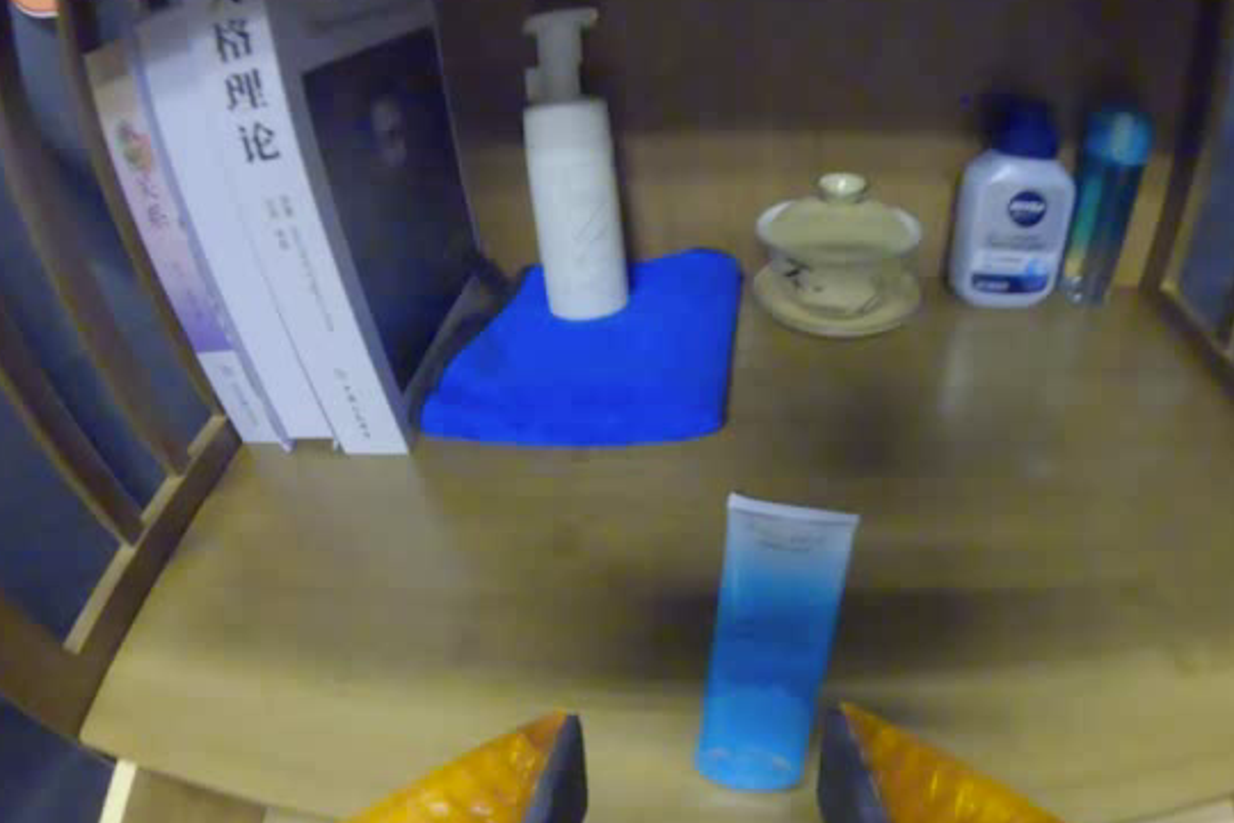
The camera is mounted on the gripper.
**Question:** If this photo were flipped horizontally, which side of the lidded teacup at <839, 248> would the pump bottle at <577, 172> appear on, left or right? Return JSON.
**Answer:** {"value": "right"}

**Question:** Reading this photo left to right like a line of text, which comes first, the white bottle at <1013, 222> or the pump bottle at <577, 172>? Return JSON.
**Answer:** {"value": "the pump bottle"}

